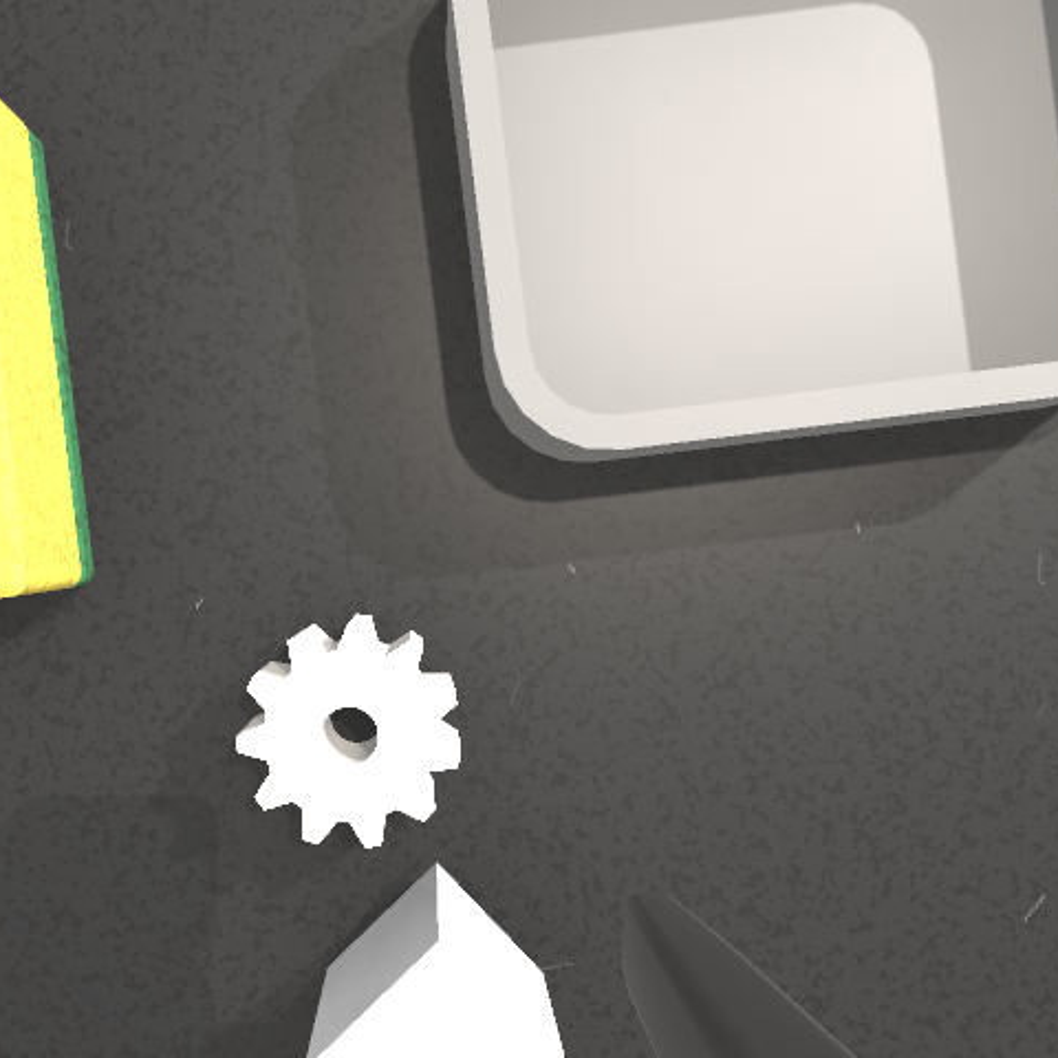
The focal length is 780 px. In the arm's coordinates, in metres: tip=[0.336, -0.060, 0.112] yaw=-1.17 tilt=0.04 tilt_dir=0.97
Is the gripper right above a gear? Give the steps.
Gear: at (336, 761)
Where the gripper would land: (307, 754)
Error right in the image: about 0.007 m
Error up in the image: about -0.002 m
Image right, in the arm's axes = (cos(yaw), sin(yaw)) = (cos(-1.17), sin(-1.17)) = (0.390, -0.921)
Image up, in the arm's axes = (-sin(yaw), cos(yaw)) = (0.921, 0.390)
Move = error right * image right + error up * image up = 0.007 * (0.390, -0.921) + (-0.002) * (0.921, 0.390) = (0.001, -0.007) m
Goal = tip + move = (0.336, -0.060) + (0.001, -0.007) = (0.337, -0.067) m
Length of the move = sqrt(0.001^2 + (-0.007)^2) = 0.007 m
Lined up (within 0.02 m)? 0.007 < 0.02, so yes
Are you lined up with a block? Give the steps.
Block: at (435, 986)
Where the gripper would land: (307, 754)
Error right in the image: about 0.029 m
Error up in the image: about -0.040 m
Image right, in the arm's axes = (cos(yaw), sin(yaw)) = (cos(-1.17), sin(-1.17)) = (0.390, -0.921)
Image up, in the arm's axes = (-sin(yaw), cos(yaw)) = (0.921, 0.390)
Move = error right * image right + error up * image up = 0.029 * (0.390, -0.921) + (-0.040) * (0.921, 0.390) = (-0.026, -0.042) m
Goal = tip + move = (0.336, -0.060) + (-0.026, -0.042) = (0.310, -0.102) m
Length of the move = sqrt((-0.026)^2 + (-0.042)^2) = 0.049 m
Lined up (within 0.02 m)? 0.049 >= 0.02, so no
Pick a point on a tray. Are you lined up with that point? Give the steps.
Tray: at (787, 214)
Where the gripper would land: (307, 754)
Error right in the image: about 0.114 m
Error up in the image: about 0.125 m
Image right, in the arm's axes = (cos(yaw), sin(yaw)) = (cos(-1.17), sin(-1.17)) = (0.390, -0.921)
Image up, in the arm's axes = (-sin(yaw), cos(yaw)) = (0.921, 0.390)
Move = error right * image right + error up * image up = 0.114 * (0.390, -0.921) + 0.125 * (0.921, 0.390) = (0.160, -0.056) m
Goal = tip + move = (0.336, -0.060) + (0.160, -0.056) = (0.496, -0.116) m
Length of the move = sqrt(0.160^2 + (-0.056)^2) = 0.170 m
Lined up (within 0.02 m)? 0.170 >= 0.02, so no
